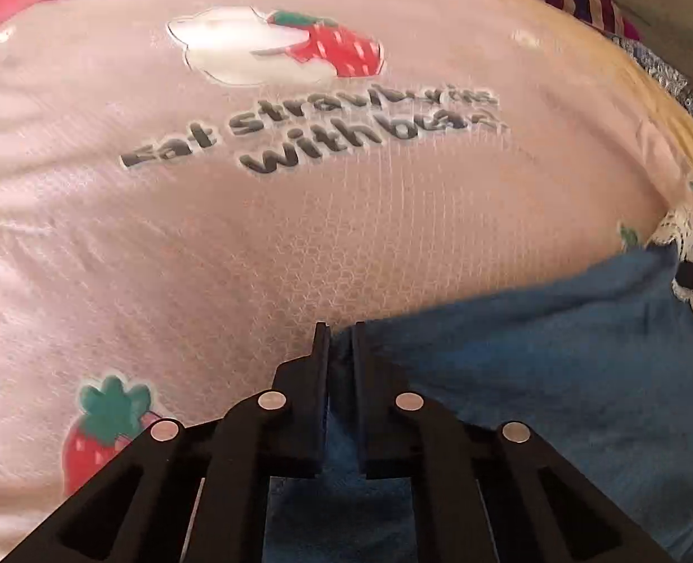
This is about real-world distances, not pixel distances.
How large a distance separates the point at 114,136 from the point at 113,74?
74 millimetres

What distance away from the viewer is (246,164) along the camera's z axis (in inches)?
5.94

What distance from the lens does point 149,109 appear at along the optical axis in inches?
6.14

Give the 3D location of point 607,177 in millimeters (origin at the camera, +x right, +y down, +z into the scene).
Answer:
(201, -74, 198)

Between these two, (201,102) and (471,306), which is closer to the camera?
(471,306)

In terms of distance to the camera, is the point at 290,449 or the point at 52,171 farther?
the point at 52,171

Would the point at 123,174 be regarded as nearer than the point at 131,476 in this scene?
No

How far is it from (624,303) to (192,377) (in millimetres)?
187

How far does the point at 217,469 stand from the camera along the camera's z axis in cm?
5.7

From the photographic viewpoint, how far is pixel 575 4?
1.675ft

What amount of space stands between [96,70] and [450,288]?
274 mm

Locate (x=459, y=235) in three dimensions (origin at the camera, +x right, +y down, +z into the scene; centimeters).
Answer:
(5.3, -2.1, 15.3)

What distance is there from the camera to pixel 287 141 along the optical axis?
0.525 ft

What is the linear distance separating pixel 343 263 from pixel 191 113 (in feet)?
0.395

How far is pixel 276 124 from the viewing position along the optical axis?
0.537 feet

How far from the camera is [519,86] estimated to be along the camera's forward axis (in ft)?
0.751

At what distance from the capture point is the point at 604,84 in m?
0.269
